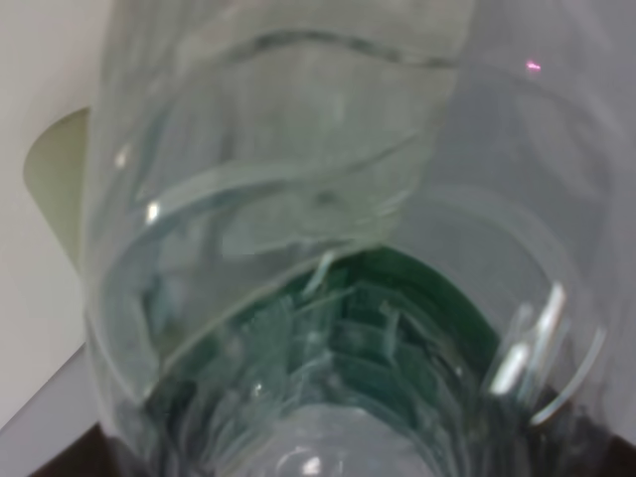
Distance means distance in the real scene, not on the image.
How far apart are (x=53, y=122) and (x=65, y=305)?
0.131 meters

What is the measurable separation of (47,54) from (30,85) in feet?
0.045

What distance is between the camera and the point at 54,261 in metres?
0.302

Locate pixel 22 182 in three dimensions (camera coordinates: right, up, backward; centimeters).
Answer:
(-12.2, 2.5, -25.2)

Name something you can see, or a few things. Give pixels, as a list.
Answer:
- clear bottle [299, 248]

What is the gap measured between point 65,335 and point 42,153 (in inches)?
5.87

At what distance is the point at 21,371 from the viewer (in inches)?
13.90

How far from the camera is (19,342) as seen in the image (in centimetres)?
32.9

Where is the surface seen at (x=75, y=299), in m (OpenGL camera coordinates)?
(-0.136, -0.032, -0.341)

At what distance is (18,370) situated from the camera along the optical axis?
34.9 cm

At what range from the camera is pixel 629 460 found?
3.65 inches

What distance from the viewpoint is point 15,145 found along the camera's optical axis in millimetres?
236

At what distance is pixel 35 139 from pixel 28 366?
0.555ft

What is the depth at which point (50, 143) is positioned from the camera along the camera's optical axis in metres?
0.249

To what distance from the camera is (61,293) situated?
1.068 ft
